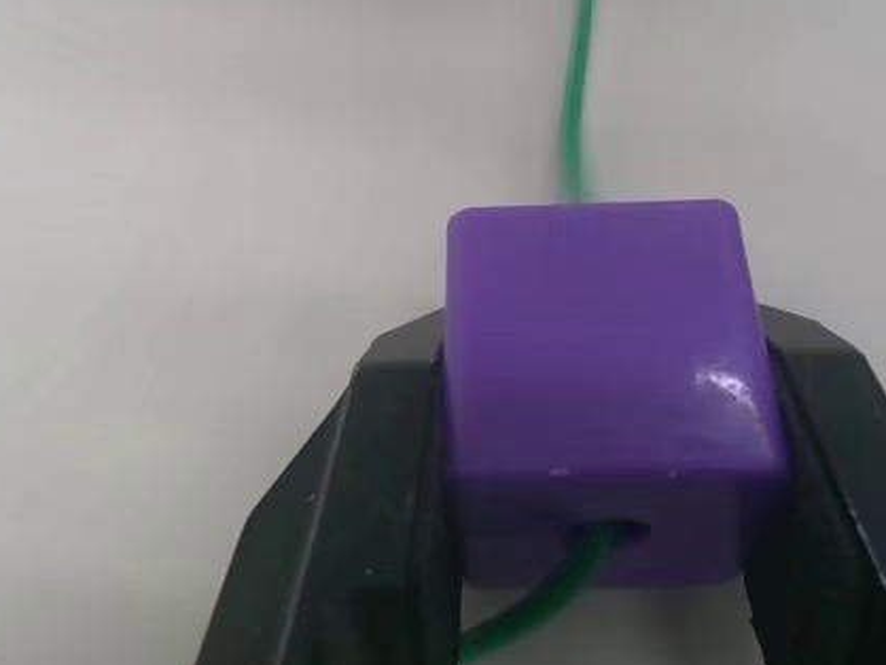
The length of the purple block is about 3.9 cm.
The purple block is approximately 2.8 cm in width.
